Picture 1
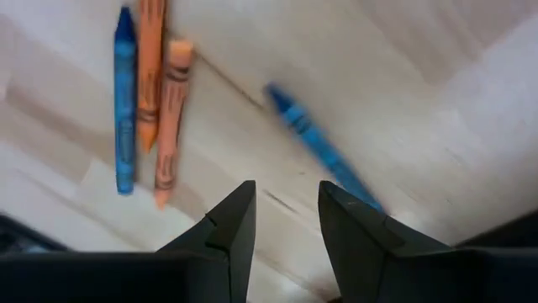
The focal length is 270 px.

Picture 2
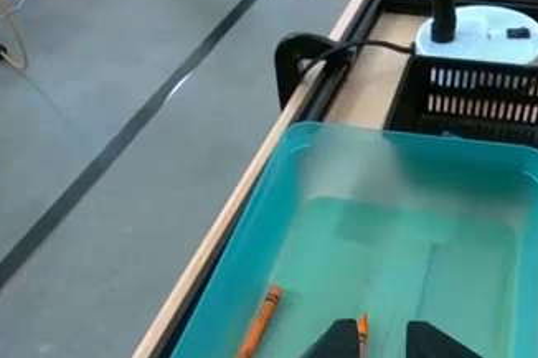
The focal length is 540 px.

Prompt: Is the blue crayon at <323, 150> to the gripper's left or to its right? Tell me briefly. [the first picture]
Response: Right, no doubt.

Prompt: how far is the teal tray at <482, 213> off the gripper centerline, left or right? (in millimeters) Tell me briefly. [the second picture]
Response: Something like 100 mm to the right.

